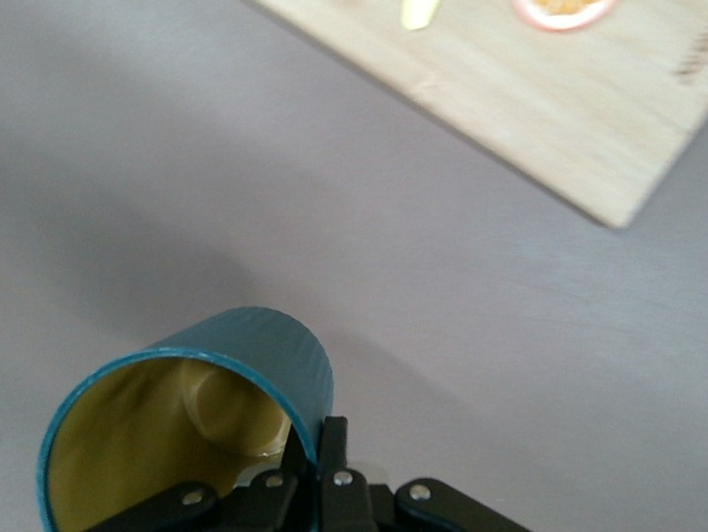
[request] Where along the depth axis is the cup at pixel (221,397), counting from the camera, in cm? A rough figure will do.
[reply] 22 cm
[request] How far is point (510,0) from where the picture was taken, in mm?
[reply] 267 mm
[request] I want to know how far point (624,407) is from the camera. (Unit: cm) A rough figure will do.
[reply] 30 cm
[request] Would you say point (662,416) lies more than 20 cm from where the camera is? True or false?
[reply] true
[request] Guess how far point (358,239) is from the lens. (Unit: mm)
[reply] 305 mm
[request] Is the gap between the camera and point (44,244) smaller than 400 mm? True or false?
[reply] true
